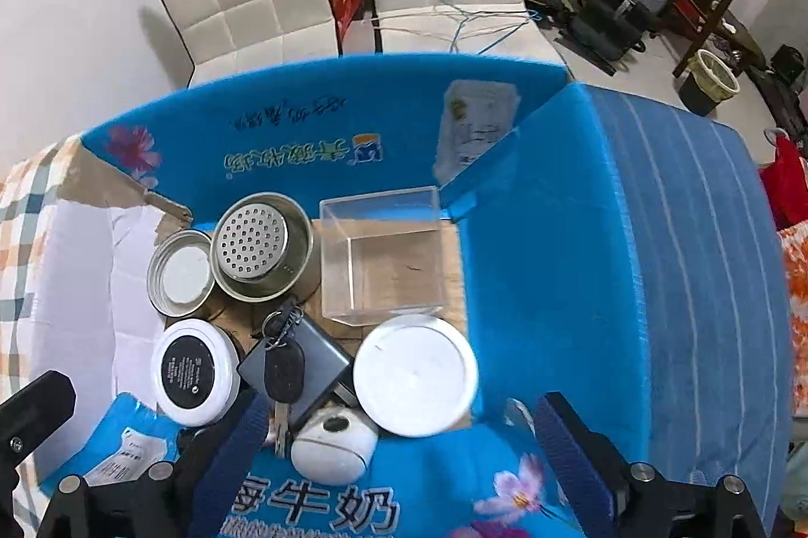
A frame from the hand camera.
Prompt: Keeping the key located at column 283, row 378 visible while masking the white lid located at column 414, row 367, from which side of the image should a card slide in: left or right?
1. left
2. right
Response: 2. right

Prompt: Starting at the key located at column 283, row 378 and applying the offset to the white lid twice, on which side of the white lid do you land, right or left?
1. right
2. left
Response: 1. right

